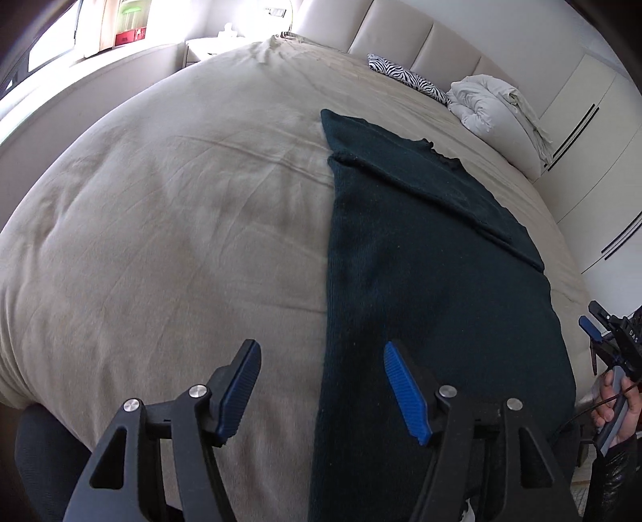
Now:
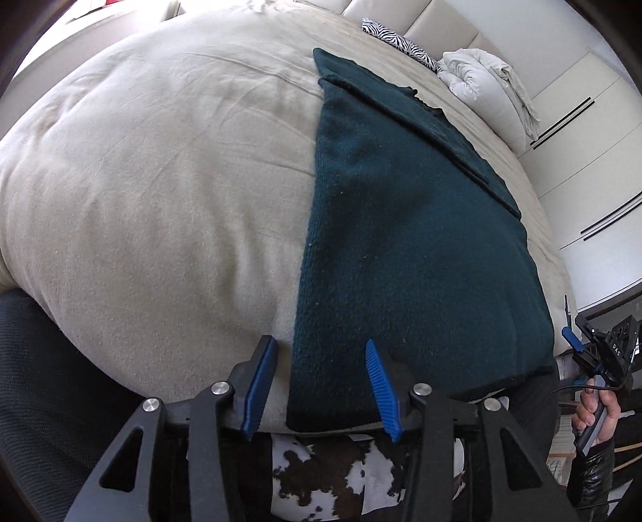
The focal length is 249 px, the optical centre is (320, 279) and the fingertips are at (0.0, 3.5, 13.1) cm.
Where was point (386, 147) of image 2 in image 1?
[405, 245]
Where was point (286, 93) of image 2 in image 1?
[292, 191]
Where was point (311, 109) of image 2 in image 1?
[321, 209]
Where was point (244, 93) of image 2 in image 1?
[243, 202]
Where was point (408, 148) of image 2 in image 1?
[428, 233]
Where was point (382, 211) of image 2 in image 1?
[400, 337]
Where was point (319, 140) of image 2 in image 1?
[331, 259]
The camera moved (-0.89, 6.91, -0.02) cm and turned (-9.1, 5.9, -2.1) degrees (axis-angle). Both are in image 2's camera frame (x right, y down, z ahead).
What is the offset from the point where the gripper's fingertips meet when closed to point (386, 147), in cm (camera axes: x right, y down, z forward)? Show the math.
In image 1: (405, 245)
Lens distortion: too large to triangulate
Depth by eye: about 21.7 cm
Right of the camera: about 6.6 cm
Down from the camera: about -13.1 cm
From the fingertips = (right, down, depth) - fingertips = (6.6, -13.1, 21.7) - (0.0, 3.5, 13.1) = (6.6, -16.6, 8.6) cm
If I closed now, would that point be between the fingertips? no
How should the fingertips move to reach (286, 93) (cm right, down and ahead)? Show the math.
In image 1: (292, 191)
Lens distortion: too large to triangulate
Depth by eye: about 19.2 cm
Right of the camera: about -3.3 cm
Down from the camera: about -18.2 cm
From the fingertips = (right, down, depth) - fingertips = (-3.3, -18.2, 19.2) - (0.0, 3.5, 13.1) = (-3.3, -21.7, 6.1) cm
If I closed now, would that point be between the fingertips? no
